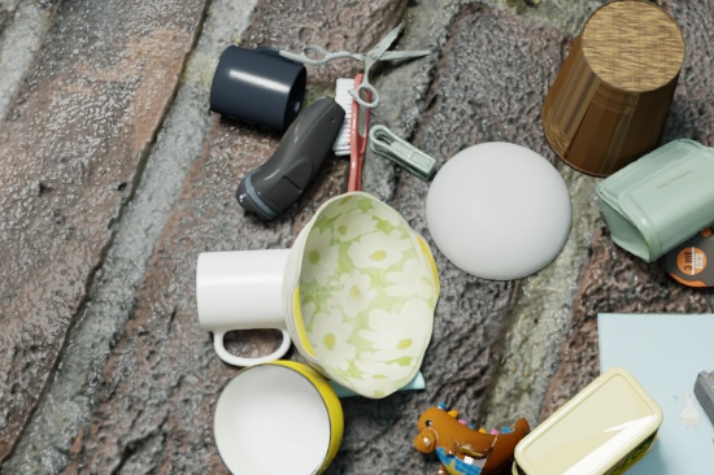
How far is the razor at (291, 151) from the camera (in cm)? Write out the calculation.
Edges: (341, 107), (247, 214)
Physical size across the line of sight ≈ 14.1 cm
Size in pixels = √((341 − 247)² + (214 − 107)²) = 142 px
Focal length ≈ 1190 px
Depth = focal length × physical size ÷ size in pixels = 1190 × 14.1 ÷ 142 = 118.2 cm
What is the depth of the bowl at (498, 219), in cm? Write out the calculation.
Edges: (425, 210), (571, 210)
Physical size across the line of sight ≈ 14.7 cm
Size in pixels = 571 − 425 = 146 px
Depth = focal length × physical size ÷ size in pixels = 1190 × 14.7 ÷ 146 = 119.8 cm
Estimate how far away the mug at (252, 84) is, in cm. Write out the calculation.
Edges: (214, 73), (303, 101)
Physical size across the line of sight ≈ 9.5 cm
Size in pixels = √((303 − 214)² + (101 − 73)²) = 93 px
Depth = focal length × physical size ÷ size in pixels = 1190 × 9.5 ÷ 93 = 121.6 cm
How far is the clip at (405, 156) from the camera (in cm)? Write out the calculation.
Edges: (369, 133), (436, 170)
Physical size across the line of sight ≈ 7.9 cm
Size in pixels = √((436 − 369)² + (170 − 133)²) = 77 px
Depth = focal length × physical size ÷ size in pixels = 1190 × 7.9 ÷ 77 = 122.1 cm
